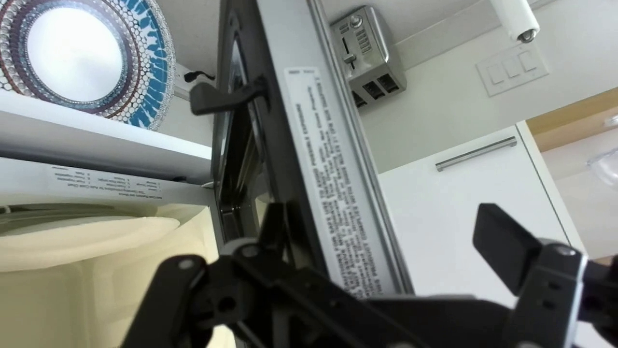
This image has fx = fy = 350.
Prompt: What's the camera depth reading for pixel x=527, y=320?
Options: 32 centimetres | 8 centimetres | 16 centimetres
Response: 8 centimetres

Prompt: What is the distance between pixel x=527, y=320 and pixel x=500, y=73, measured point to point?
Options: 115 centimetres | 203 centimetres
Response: 115 centimetres

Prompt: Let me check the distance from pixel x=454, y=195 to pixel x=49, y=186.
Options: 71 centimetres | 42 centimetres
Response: 71 centimetres

